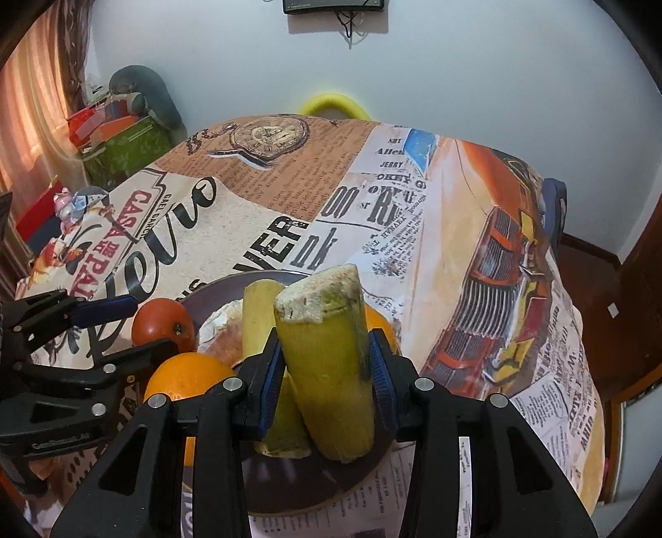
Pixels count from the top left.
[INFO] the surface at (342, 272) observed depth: 96 mm
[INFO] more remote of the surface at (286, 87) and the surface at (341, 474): the surface at (286, 87)
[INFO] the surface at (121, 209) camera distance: 282 mm
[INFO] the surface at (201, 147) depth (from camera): 350 mm
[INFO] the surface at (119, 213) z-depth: 280 mm
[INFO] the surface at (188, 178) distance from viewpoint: 320 mm
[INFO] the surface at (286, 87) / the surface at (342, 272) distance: 1193 mm
